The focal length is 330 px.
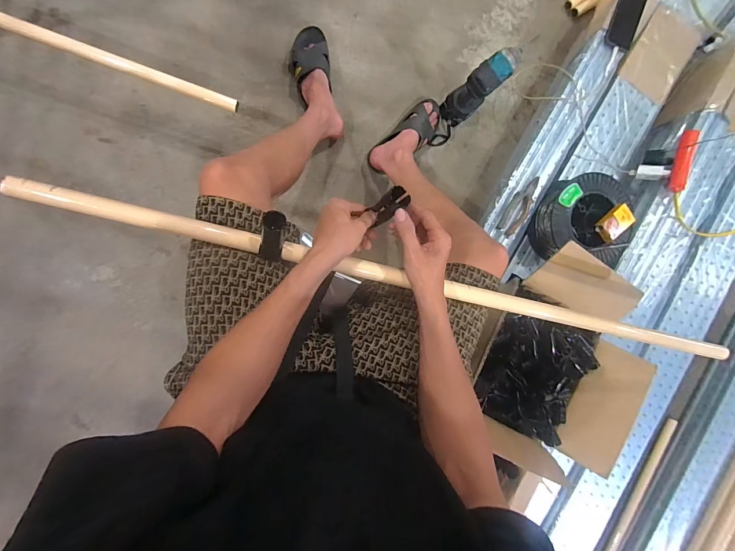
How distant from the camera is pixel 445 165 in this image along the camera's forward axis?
0.97 m

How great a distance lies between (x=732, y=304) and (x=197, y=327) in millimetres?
1616

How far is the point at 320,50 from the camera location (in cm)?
86.4

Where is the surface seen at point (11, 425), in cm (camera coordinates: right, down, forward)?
(-87.2, 36.6, 82.3)

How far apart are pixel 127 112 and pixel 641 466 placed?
180.6cm

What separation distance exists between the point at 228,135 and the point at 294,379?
723mm

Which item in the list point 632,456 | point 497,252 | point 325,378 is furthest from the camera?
point 632,456

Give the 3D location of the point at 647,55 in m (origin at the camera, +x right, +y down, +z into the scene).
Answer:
(0.813, -0.638, 0.965)

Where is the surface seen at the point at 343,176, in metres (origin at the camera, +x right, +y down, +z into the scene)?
(-0.067, -0.275, 0.931)

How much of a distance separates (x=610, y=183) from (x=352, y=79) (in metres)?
0.74

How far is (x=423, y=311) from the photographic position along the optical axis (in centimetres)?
47.4

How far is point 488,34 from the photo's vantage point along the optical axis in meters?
0.97

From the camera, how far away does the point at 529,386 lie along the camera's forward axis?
0.78m

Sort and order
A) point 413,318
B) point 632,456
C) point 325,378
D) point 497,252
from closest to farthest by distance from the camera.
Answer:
point 325,378 < point 413,318 < point 497,252 < point 632,456

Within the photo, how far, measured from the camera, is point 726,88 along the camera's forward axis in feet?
2.93

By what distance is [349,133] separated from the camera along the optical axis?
3.033 ft

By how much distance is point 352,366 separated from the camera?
471 mm

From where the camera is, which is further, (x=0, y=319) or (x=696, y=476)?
(x=696, y=476)

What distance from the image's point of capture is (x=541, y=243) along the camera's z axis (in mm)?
935

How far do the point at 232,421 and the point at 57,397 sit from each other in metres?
0.81

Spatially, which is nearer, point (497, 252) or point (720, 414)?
point (497, 252)

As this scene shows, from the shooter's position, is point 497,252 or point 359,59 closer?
point 497,252

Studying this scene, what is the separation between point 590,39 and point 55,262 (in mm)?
1449
